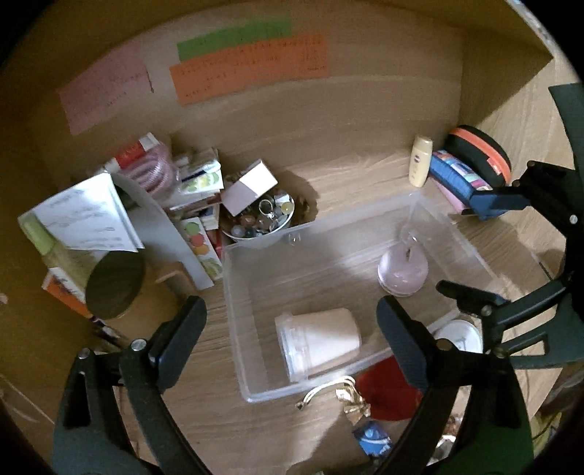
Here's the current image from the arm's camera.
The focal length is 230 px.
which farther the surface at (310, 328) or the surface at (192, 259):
The surface at (192, 259)
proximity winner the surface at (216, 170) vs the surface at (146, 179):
The surface at (146, 179)
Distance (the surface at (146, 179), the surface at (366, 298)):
0.282 m
